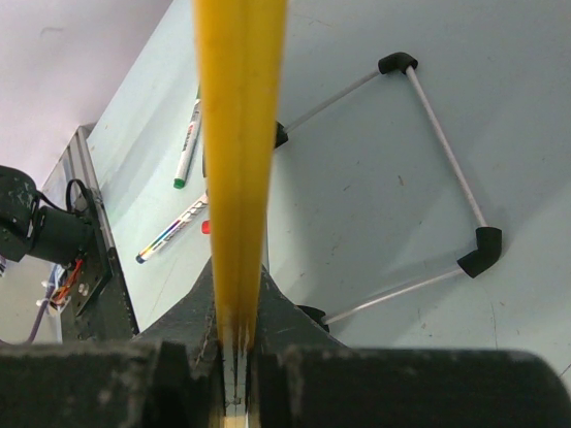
> If you measured straight from the spot at pixel (116, 188) to the spot at pixel (126, 78) with a ruler, what would you get in centimeters? A rough figure will do. Digits only.
23
> If you measured straight from the spot at pixel (200, 217) to the spot at pixel (144, 83) with a ruler, what would you get in centimeters? A rough figure will do. Digits only.
32
> If you measured straight from the spot at pixel (569, 381) to the spot at pixel (509, 133) with a ruler, what would you get in centimeters? A rough figure will do. Digits only.
12
> Find the distance between the spot at pixel (569, 381) and the camera. Measure in centimeters. A rough figure will do. Digits only.
18
> which one closer to camera, the spot at pixel (126, 78) or the spot at pixel (116, 188)?
spot at pixel (116, 188)
